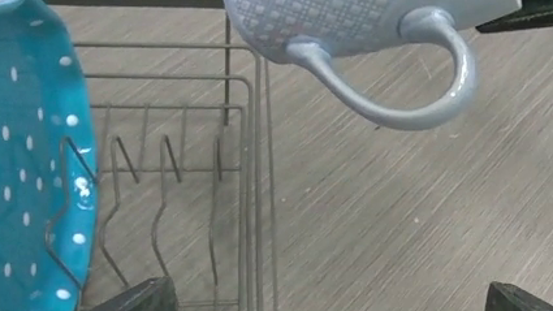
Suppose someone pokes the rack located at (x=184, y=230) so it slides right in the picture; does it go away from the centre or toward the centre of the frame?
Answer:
toward the centre
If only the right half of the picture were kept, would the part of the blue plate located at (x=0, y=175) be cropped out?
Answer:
yes
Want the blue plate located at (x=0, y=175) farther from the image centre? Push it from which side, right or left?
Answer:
right
